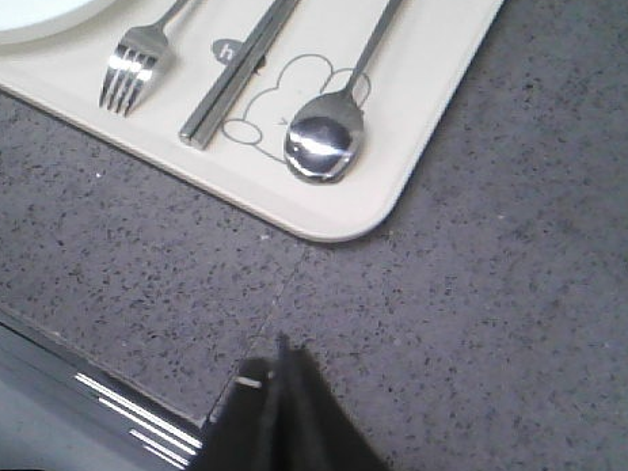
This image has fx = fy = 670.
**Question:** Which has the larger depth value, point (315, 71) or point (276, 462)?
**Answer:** Point (315, 71)

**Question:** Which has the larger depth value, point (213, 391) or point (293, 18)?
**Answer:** Point (293, 18)

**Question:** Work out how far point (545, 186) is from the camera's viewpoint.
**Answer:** 33.5 cm

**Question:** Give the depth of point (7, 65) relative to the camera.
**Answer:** 34.3 cm

